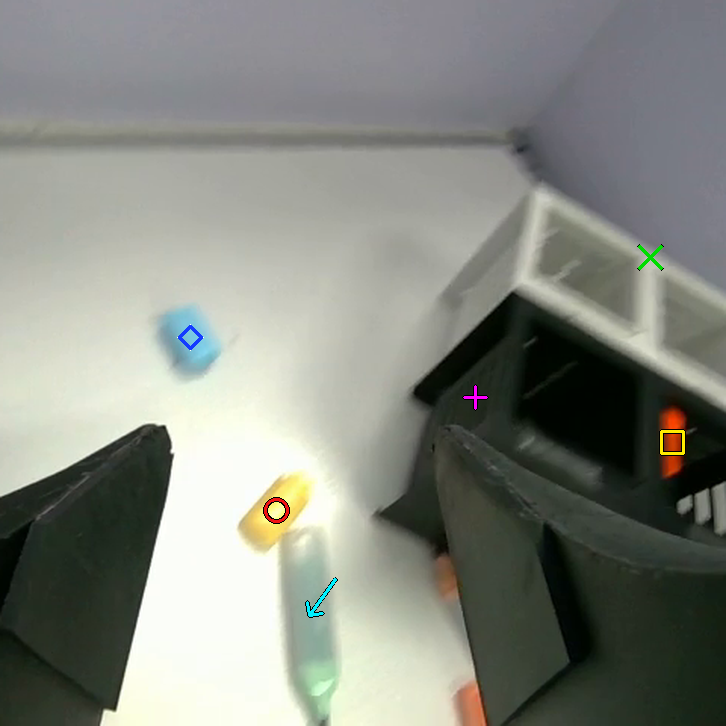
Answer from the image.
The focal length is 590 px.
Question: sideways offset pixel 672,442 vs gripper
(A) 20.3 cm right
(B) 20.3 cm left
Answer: (A) 20.3 cm right

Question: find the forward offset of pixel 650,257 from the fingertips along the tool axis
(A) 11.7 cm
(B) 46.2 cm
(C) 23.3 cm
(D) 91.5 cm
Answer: (C) 23.3 cm

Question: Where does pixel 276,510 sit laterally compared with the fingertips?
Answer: 2.0 cm left

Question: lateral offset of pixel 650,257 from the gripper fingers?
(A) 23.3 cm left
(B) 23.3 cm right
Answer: (B) 23.3 cm right

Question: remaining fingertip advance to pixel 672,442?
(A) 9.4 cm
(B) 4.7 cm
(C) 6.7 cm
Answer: (A) 9.4 cm

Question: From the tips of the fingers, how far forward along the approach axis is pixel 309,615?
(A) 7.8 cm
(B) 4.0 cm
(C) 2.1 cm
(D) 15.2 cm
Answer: (C) 2.1 cm

